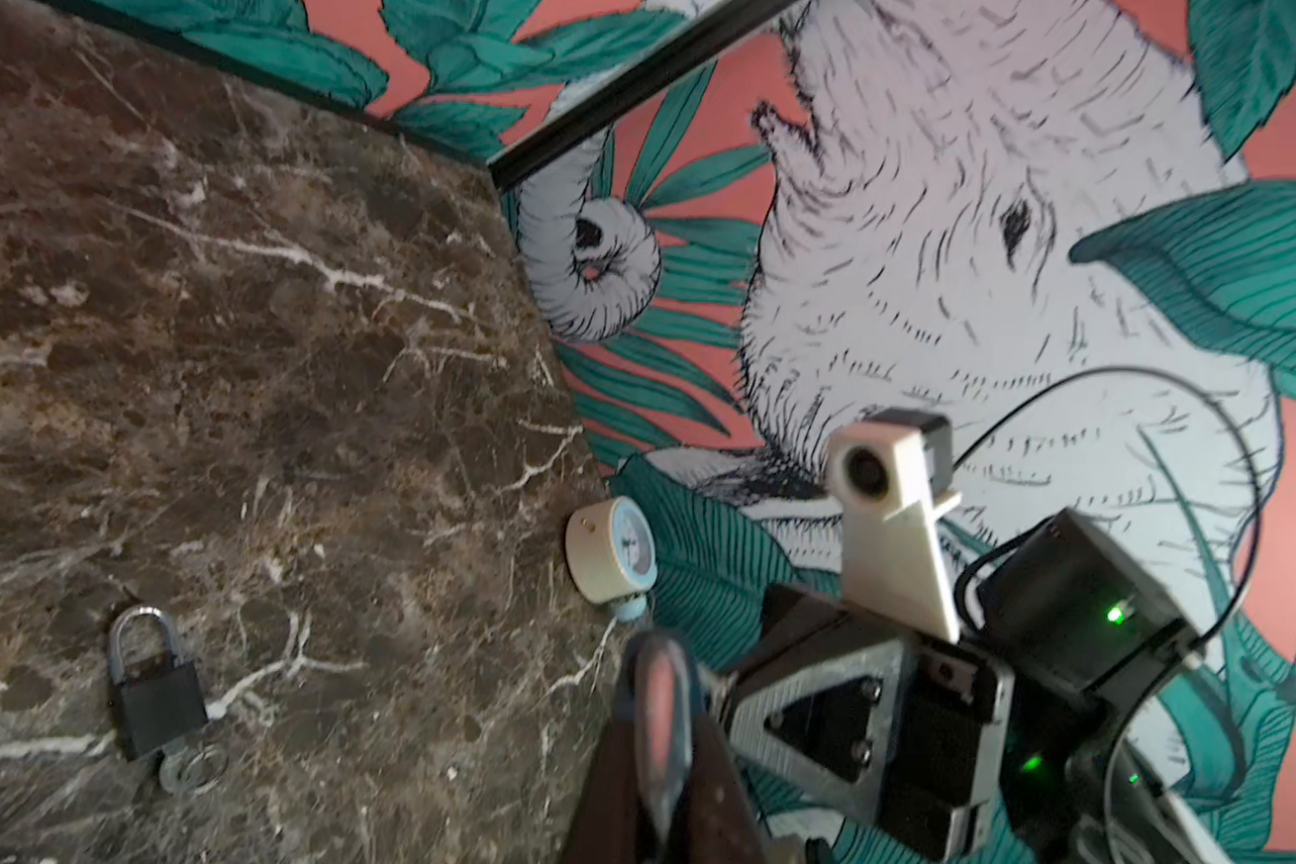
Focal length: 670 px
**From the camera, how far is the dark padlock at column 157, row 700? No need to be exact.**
29 cm

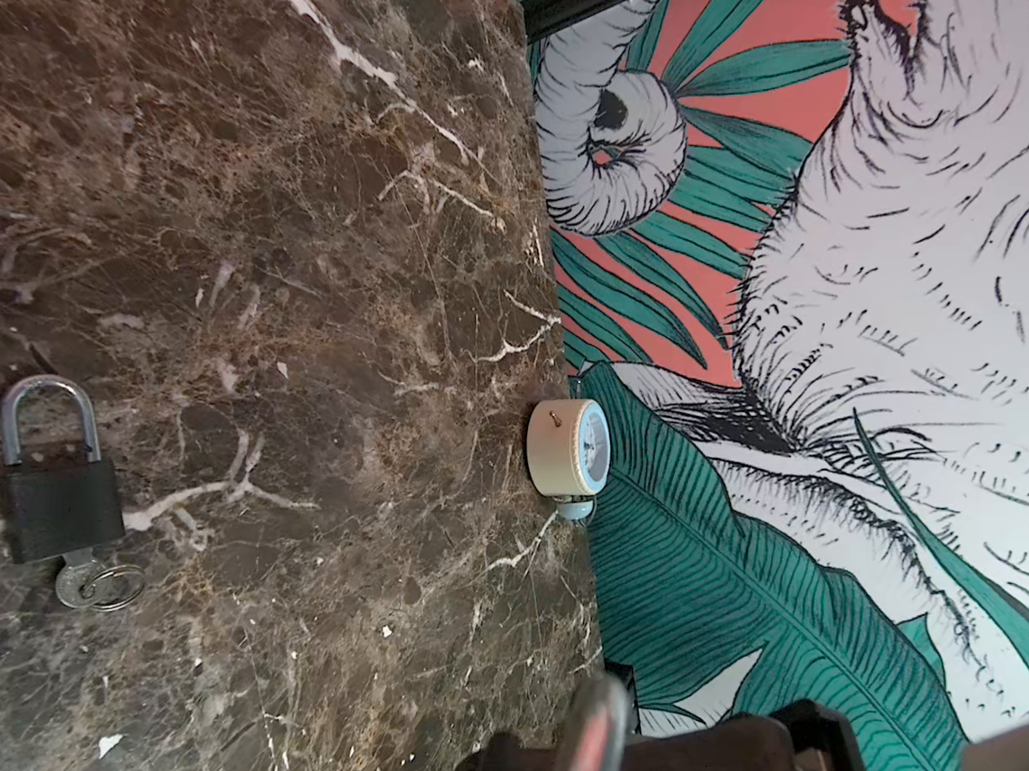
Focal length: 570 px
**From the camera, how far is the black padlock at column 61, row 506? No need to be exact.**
19 cm

